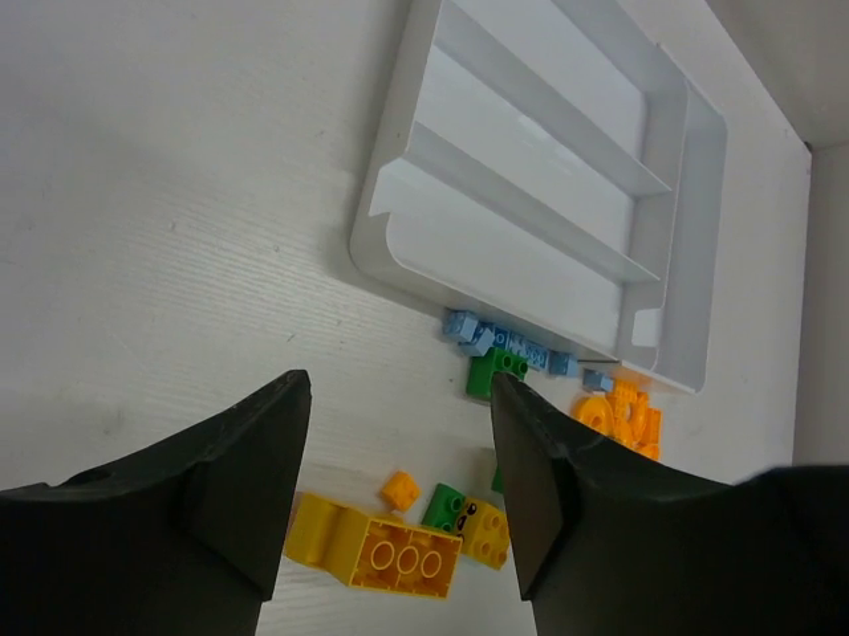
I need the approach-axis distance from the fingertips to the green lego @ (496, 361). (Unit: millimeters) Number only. 105
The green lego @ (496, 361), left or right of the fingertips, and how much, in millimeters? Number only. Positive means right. +50
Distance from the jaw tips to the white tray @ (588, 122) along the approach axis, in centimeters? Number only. 26.0
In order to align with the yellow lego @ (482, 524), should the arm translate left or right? right
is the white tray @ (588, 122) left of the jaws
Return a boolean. False
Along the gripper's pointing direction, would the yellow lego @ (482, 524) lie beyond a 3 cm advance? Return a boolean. False
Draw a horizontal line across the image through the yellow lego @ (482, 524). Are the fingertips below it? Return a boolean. False
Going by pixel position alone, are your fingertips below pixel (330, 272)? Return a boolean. True
